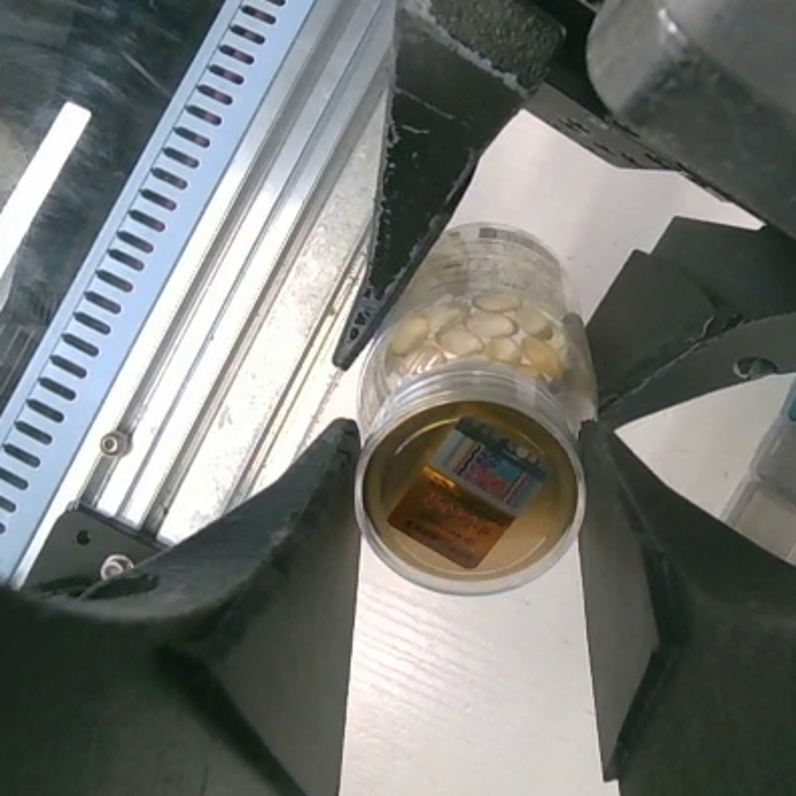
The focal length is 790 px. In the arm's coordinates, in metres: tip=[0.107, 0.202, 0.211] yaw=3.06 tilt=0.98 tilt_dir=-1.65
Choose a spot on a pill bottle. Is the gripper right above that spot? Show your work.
Pill bottle: at (476, 387)
Going straight down, the gripper lands at: (475, 441)
Error right in the picture ≈ 0.000 m
Error up in the picture ≈ 0.009 m
Picture right, in the arm's axes = (cos(yaw), sin(yaw)) = (cos(3.06), sin(3.06)) = (-0.997, 0.082)
Picture up, in the arm's axes = (-sin(yaw), cos(yaw)) = (-0.082, -0.997)
Move = error right * picture right + error up * picture up = 0.000 * (-0.997, 0.082) + 0.009 * (-0.082, -0.997) = (-0.001, -0.009) m
Goal = tip + move = (0.107, 0.202) + (-0.001, -0.009) = (0.106, 0.193) m
Distance to move = sqrt((-0.001)^2 + (-0.009)^2) = 0.009 m
Lined up (within 0.02 m)? 0.009 < 0.02, so yes
